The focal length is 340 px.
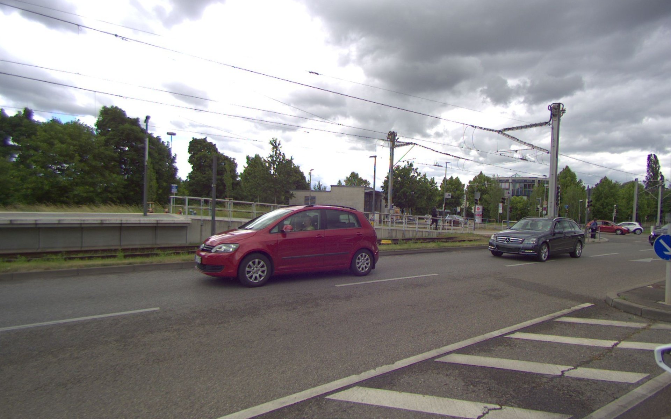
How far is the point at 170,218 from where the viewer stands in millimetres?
13724

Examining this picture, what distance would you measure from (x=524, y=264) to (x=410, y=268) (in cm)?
378

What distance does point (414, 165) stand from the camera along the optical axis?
142ft

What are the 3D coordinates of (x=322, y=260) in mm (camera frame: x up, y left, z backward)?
(-987, 328, -7326)

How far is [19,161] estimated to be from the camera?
29527 millimetres

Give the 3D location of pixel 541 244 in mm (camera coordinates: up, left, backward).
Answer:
(-1056, -6838, -11545)

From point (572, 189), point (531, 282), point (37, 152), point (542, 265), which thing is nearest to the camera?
point (531, 282)

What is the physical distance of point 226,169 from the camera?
35109 millimetres

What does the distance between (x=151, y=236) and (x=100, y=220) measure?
6.35 feet

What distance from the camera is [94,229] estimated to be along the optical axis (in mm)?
12920

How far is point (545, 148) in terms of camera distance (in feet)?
69.5

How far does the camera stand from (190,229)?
14876 mm

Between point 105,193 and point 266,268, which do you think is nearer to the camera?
point 266,268

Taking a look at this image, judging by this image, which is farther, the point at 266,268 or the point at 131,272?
the point at 131,272

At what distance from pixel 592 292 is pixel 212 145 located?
4405 centimetres

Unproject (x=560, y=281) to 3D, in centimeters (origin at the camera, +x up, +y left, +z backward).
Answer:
(-152, -508, -785)

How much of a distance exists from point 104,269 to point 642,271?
44.3 feet

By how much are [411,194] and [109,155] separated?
33.2 metres

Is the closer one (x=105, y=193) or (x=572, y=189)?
(x=105, y=193)

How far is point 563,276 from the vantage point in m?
8.35

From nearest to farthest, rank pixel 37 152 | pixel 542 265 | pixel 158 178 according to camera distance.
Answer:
pixel 542 265, pixel 37 152, pixel 158 178

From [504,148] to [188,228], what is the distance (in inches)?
802

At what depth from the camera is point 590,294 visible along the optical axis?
21.5ft
